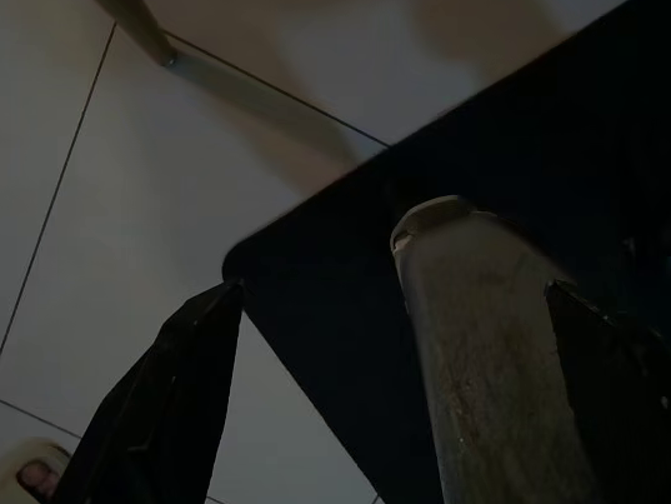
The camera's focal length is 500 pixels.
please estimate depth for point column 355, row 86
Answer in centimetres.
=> ~60.2 cm
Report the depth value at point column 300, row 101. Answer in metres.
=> ~0.609 m
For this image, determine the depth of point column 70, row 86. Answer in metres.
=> ~0.623 m
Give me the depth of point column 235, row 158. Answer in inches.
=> ~24.9 in
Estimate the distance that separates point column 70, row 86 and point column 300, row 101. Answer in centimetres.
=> ~28.7 cm
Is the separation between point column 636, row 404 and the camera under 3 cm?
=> nope
